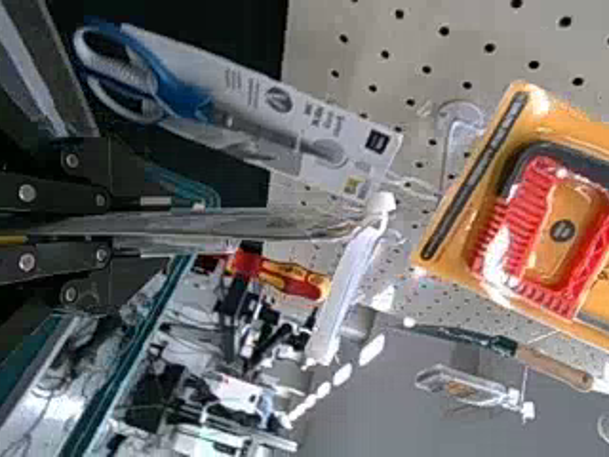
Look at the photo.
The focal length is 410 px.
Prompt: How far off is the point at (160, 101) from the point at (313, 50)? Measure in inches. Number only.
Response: 4.3

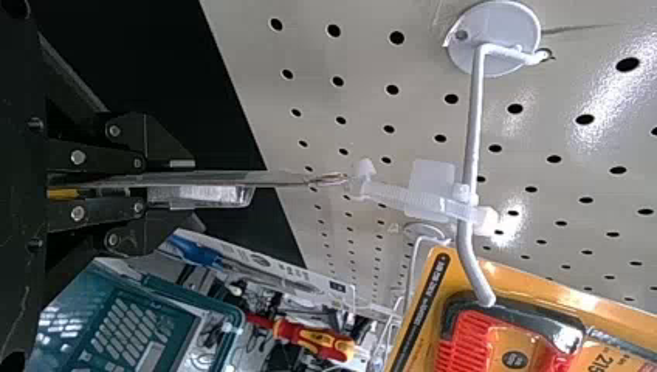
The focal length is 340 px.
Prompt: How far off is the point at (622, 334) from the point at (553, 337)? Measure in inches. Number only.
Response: 1.4

